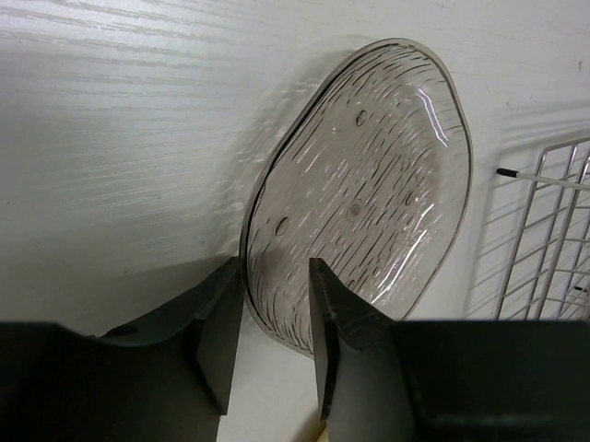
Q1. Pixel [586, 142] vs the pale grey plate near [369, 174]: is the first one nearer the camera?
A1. no

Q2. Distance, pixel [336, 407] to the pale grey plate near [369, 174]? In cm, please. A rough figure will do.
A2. 14 centimeters

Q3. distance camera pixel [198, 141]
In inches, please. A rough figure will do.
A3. 5 inches

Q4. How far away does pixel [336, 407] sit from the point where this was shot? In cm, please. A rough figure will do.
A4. 7 centimeters

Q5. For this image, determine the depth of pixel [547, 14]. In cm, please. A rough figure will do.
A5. 25 centimeters

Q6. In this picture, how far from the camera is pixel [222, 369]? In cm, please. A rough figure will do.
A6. 11 centimeters

